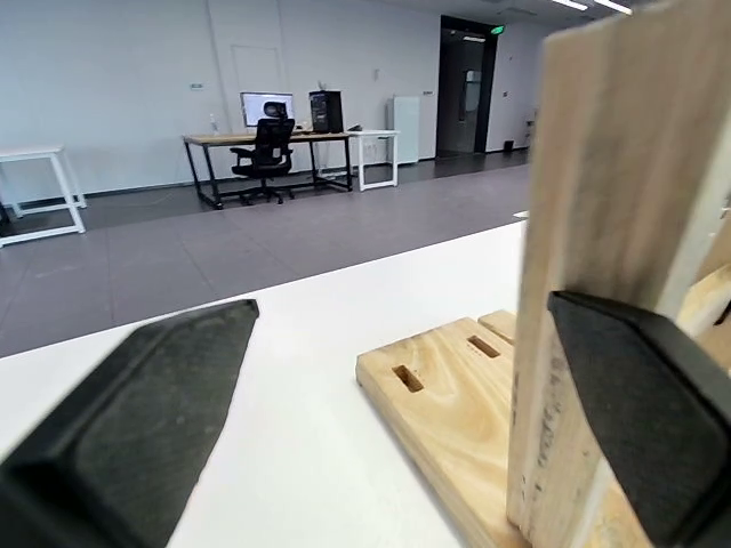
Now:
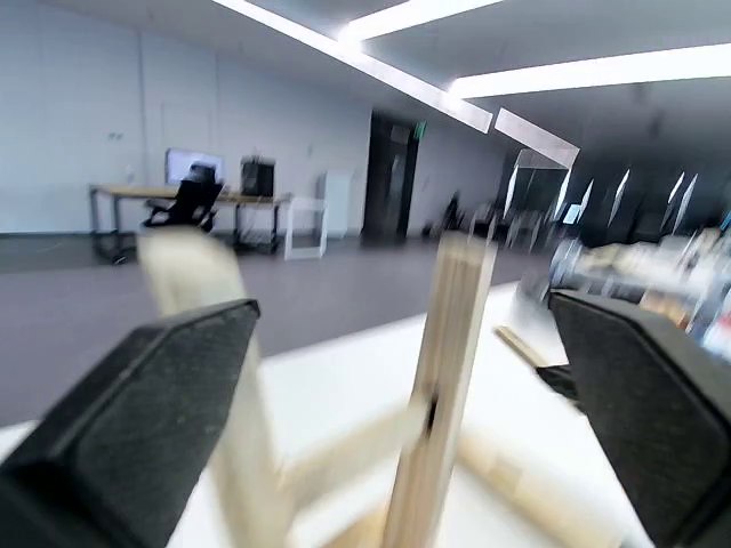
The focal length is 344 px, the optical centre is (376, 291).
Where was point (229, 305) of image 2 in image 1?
on the gripper
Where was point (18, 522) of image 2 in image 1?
on the gripper
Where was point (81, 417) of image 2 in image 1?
on the gripper
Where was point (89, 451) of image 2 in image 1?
on the gripper
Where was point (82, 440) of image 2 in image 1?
on the gripper
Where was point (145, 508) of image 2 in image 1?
on the gripper
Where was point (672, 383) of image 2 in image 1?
on the gripper
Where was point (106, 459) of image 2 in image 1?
on the gripper
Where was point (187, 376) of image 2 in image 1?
on the gripper
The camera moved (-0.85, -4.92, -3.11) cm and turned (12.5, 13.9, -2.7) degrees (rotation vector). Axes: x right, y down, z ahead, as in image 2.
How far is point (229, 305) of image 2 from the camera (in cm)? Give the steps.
Match in image 1: it moves with the camera, so can't triangulate
Depth ≈ 8.7 cm
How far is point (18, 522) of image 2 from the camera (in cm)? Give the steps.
Match in image 1: it moves with the camera, so can't triangulate
Depth ≈ 4.0 cm
